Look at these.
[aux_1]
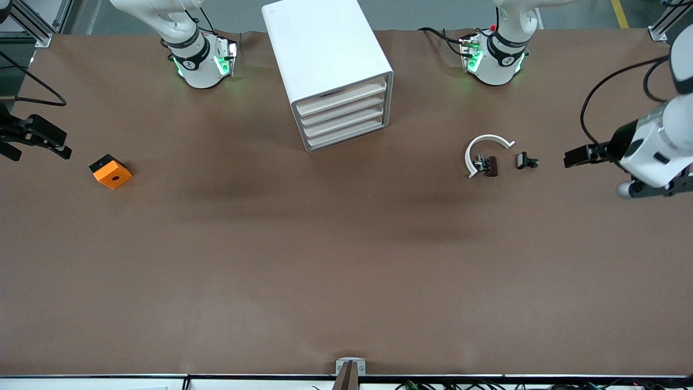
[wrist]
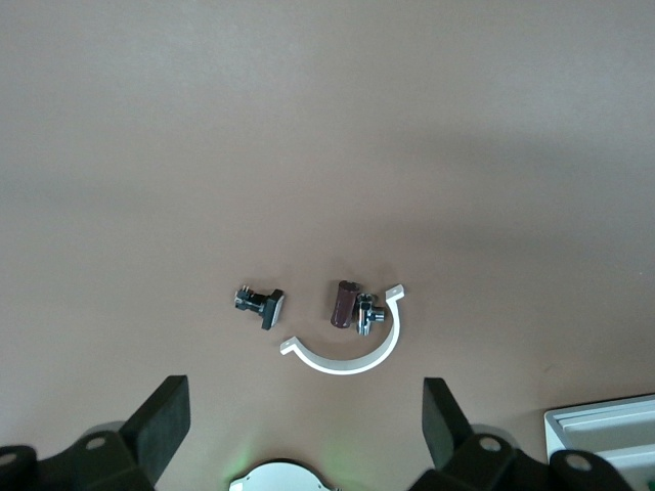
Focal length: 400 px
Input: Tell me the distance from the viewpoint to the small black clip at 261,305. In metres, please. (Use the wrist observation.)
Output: 0.550m
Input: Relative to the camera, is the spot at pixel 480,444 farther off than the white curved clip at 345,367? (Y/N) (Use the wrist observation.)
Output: N
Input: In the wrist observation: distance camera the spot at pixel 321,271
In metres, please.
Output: 0.549m
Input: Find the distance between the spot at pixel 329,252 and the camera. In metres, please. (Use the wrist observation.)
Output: 0.538m
